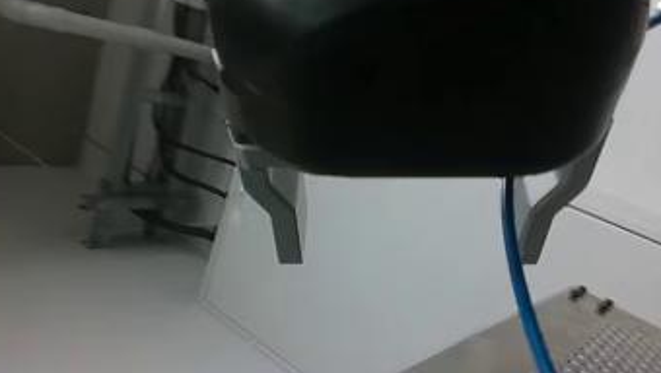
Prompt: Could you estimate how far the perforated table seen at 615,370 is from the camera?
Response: 0.45m.

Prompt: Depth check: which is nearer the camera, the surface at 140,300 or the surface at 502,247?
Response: The surface at 502,247.

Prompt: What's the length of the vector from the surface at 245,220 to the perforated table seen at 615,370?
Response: 1.25m.

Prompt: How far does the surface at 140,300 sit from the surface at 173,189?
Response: 0.48m.

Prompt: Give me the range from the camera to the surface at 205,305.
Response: 1.71m.

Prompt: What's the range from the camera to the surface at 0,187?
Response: 2.09m.

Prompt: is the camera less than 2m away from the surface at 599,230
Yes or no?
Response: Yes.

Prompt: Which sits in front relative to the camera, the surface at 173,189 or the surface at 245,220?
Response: The surface at 245,220.

